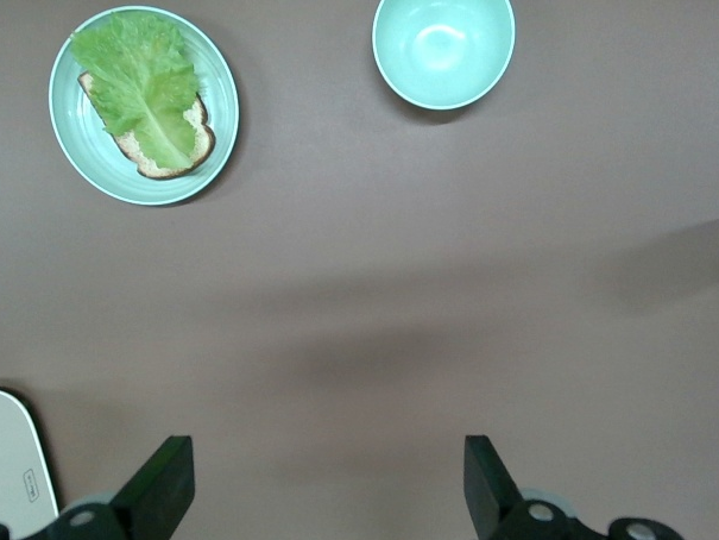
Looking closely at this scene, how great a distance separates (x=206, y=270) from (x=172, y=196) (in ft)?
0.296

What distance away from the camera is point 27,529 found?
571mm

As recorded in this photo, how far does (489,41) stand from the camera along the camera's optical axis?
46.0 centimetres

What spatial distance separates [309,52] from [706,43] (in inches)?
16.34

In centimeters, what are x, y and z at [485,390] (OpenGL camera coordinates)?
(15.1, -14.5, -55.1)

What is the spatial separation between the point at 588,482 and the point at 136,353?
1.904ft

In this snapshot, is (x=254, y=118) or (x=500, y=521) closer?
(x=500, y=521)

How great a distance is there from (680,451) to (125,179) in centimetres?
73.0

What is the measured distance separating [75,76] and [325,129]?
0.884 ft

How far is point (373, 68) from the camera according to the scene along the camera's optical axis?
1.607 ft

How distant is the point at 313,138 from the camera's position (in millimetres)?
504

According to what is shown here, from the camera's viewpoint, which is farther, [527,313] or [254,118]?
[527,313]

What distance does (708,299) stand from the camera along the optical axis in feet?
1.727

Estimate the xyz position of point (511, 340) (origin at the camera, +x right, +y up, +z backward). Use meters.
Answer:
(0.179, -0.083, -0.540)

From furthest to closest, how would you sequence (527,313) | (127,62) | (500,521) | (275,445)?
(275,445) → (527,313) → (127,62) → (500,521)

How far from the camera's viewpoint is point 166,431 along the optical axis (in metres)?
0.570

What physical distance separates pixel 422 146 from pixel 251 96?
0.634 feet

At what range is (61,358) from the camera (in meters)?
0.555

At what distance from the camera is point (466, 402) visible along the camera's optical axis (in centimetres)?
55.4

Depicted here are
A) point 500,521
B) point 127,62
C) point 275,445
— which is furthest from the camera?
point 275,445

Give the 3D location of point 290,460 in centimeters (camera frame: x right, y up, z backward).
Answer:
(-8.6, -23.9, -57.3)

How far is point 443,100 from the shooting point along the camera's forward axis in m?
0.471

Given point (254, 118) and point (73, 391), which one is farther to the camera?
point (73, 391)
